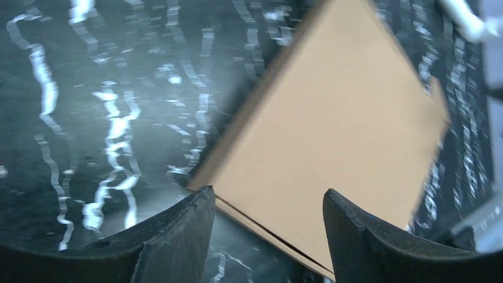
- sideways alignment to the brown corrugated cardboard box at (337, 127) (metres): right by 0.066
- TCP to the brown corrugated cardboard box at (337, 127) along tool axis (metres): 0.117
